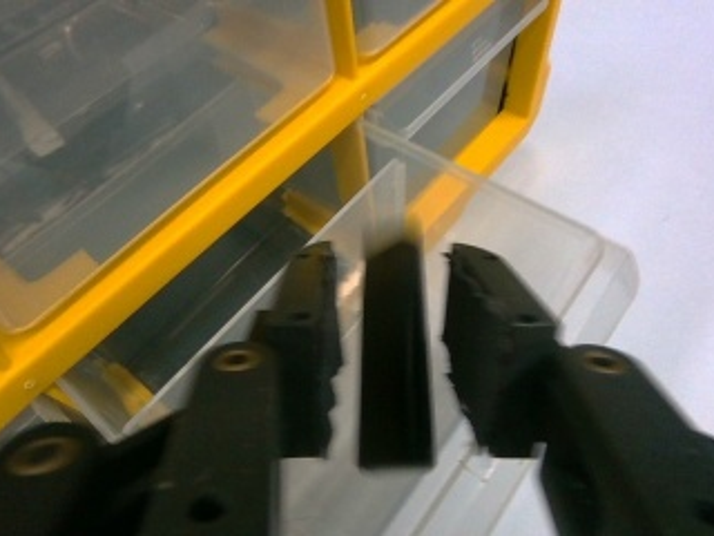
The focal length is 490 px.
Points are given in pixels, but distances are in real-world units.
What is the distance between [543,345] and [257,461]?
0.04 m

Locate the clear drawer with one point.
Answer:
[545,255]

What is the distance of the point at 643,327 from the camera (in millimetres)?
224

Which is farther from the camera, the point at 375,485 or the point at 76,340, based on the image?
the point at 375,485

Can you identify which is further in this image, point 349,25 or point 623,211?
point 623,211

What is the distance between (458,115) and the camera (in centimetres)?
22.8

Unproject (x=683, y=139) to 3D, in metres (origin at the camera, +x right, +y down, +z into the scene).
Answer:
(0.189, -0.074, 0.283)

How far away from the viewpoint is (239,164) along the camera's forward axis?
0.442ft

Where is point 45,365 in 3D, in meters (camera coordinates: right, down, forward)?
(-0.073, 0.023, 0.112)

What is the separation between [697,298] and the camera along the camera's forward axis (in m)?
0.23

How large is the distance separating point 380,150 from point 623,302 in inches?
5.58

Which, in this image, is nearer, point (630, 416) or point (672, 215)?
point (630, 416)

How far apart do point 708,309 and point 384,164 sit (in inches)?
6.77

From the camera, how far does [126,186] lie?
11.1 centimetres

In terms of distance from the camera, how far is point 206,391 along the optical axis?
65mm

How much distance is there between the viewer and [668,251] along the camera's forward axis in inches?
9.63

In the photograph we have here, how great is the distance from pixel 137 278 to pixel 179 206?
0.069 feet

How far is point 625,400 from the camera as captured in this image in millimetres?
63
